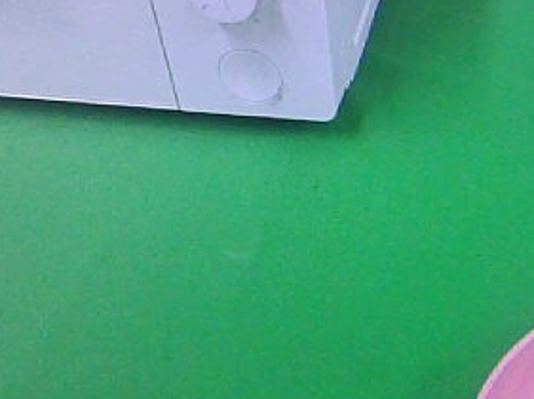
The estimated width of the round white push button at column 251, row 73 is 3.3 cm.
